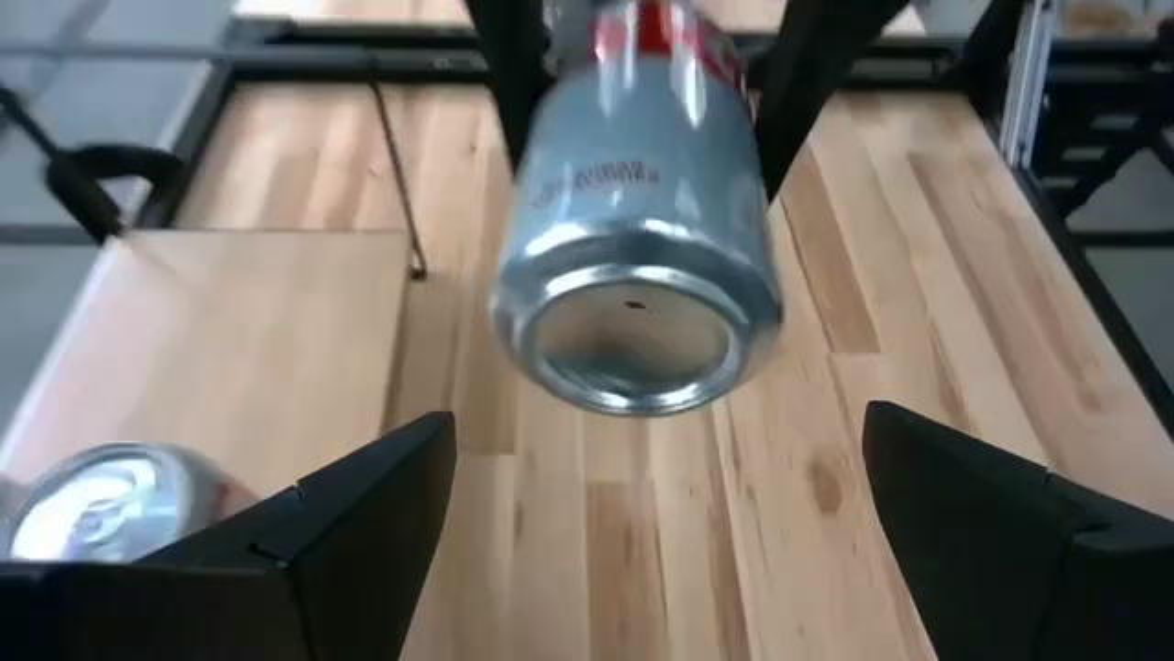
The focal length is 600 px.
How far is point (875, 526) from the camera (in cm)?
36.7
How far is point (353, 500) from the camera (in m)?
0.07
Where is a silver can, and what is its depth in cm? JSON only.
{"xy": [637, 302], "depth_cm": 12.2}
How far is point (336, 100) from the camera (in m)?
0.56
